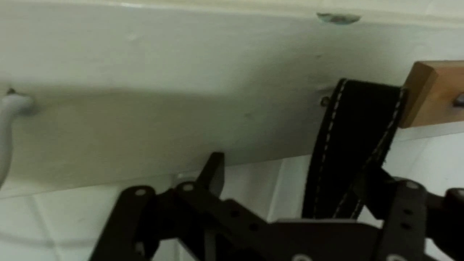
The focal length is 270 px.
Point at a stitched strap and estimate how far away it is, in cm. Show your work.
Location: (366, 105)
Opposite edges: (316, 140), (382, 162)
Span in the image = sqrt((382 - 316)**2 + (162 - 140)**2) = 70 px
Actual span ~ 3.7 cm
Depth = focal length * actual span / span in the image = 270 * 3.7 / 70 = 14.3 cm
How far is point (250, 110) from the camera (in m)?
0.15
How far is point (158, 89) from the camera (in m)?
0.13
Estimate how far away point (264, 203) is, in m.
0.23
